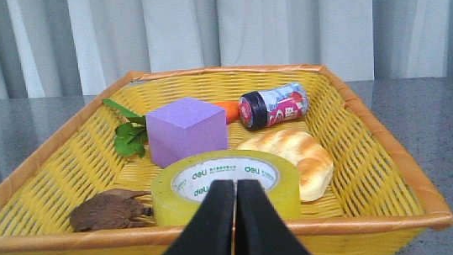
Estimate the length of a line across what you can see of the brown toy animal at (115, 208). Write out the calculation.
Physical size ≈ 5.3 cm
Edges: (71, 212), (145, 206)
Apparent size = √((145 - 71)² + (212 - 206)²) = 74 px
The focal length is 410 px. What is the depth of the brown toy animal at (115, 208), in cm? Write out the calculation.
Distance from the camera = focal length · physical size / apparent size = 410 · 5.3 / 74 = 29.4 cm
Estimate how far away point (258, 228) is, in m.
0.086
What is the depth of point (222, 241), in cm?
8.1
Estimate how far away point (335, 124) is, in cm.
44.2
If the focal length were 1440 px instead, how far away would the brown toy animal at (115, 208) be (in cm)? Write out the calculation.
Distance from the camera = focal length · physical size / apparent size = 1440 · 5.3 / 74 = 103.1 cm
